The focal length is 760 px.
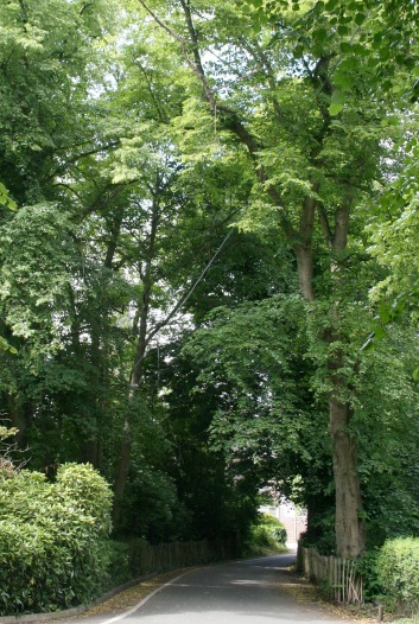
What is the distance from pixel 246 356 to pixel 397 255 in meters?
10.1

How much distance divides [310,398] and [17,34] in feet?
40.9

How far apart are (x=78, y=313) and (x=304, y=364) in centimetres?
642

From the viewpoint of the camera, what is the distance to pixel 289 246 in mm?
20527

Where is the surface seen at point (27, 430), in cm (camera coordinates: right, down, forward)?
(-502, 325, 2108)

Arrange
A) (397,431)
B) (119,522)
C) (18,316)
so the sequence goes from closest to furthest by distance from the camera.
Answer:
(18,316) → (397,431) → (119,522)

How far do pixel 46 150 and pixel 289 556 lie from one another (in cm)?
4451

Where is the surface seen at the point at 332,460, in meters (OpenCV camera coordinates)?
(3.20, 3.85, 20.47)

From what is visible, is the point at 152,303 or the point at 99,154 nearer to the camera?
the point at 99,154

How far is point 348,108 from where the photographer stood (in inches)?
633

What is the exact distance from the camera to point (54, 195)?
69.5ft

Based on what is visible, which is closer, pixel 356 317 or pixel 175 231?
pixel 356 317

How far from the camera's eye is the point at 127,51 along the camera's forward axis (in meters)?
23.5

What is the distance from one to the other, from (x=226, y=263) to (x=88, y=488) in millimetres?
11222

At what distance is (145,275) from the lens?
26.6 meters

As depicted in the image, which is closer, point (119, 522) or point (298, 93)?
point (298, 93)

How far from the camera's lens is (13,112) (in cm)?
1794

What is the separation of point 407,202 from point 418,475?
1738 cm

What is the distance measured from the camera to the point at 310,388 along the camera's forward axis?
61.6 ft

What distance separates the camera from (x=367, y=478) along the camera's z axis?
68.5 ft

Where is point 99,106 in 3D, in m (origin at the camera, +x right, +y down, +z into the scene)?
(-3.16, -5.91, 21.41)

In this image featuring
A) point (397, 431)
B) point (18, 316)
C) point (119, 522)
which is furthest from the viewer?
point (119, 522)

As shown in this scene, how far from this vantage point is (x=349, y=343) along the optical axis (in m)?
17.7
